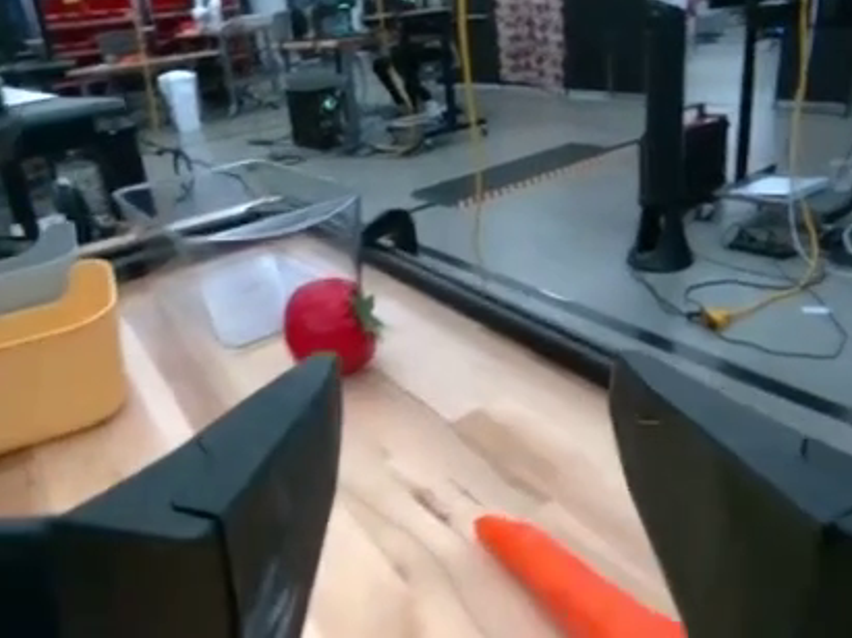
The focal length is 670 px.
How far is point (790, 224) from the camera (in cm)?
287.9
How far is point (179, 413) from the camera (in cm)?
45.9
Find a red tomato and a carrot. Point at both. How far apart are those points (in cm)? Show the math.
Red tomato: pixel (330, 326), depth ~ 45.8 cm
Carrot: pixel (587, 605), depth ~ 25.8 cm
Difference in the image plane ~ 15.5 cm
Depth difference = 45.8 - 25.8 = 20.0 cm
Distance = sqrt(difference in the image plane**2 + depth difference**2) = sqrt(15.5**2 + 20.0**2) = 25.3 cm
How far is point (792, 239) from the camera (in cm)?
280.9
